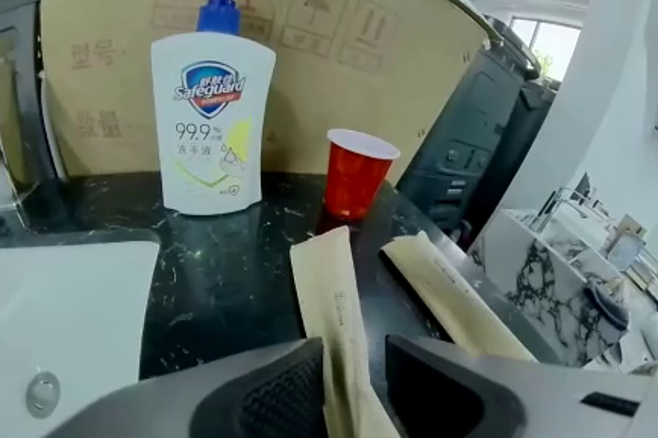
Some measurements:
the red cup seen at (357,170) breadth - 6cm
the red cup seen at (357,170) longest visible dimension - 9cm
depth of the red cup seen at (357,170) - 21cm
